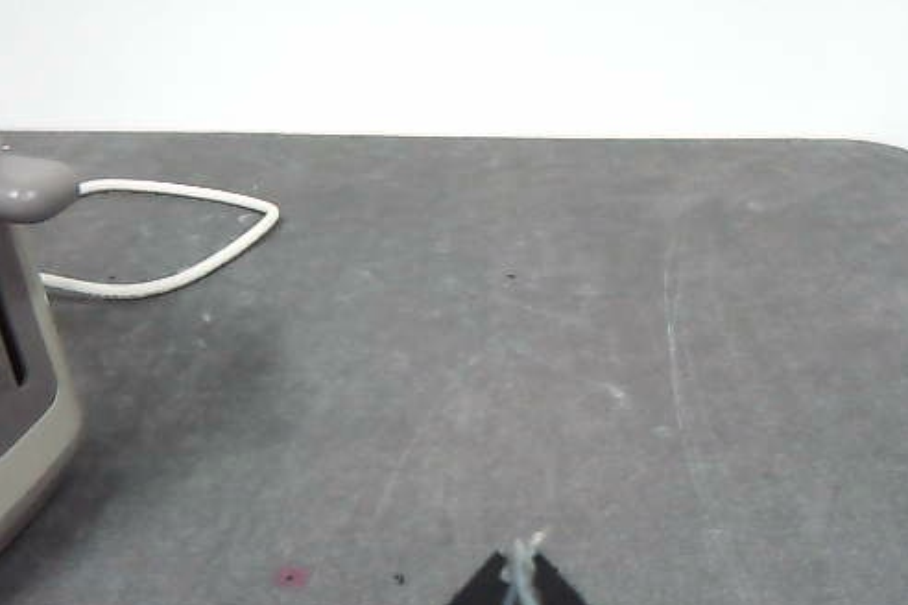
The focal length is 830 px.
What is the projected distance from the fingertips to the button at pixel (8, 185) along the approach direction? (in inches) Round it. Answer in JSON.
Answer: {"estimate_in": 5}
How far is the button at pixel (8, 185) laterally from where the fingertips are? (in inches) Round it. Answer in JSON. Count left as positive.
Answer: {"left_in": 6}
